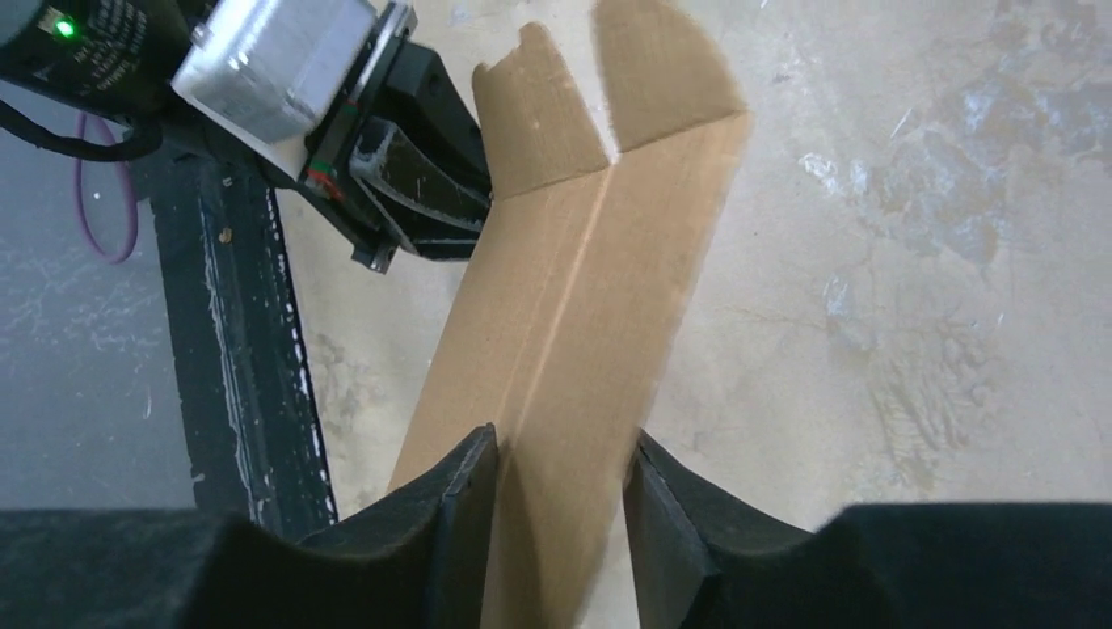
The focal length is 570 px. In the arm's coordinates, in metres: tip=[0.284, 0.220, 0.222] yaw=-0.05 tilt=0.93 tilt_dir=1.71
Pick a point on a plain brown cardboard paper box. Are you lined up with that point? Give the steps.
Plain brown cardboard paper box: pixel (569, 307)
Where the gripper would land, going straight down: (559, 422)
Gap right in the image: about 0.004 m
Gap up in the image: about 0.029 m
Image right, in the arm's axes = (cos(yaw), sin(yaw)) = (cos(-0.05), sin(-0.05)) = (0.999, -0.050)
Image up, in the arm's axes = (-sin(yaw), cos(yaw)) = (0.050, 0.999)
Move = gap right * image right + gap up * image up = 0.004 * (0.999, -0.050) + 0.029 * (0.050, 0.999) = (0.005, 0.029) m
New position = tip + move = (0.284, 0.220) + (0.005, 0.029) = (0.289, 0.249) m
Distance to move = sqrt(0.005^2 + 0.029^2) = 0.029 m
Lined up (within 0.02 m)? 0.029 >= 0.02, so no
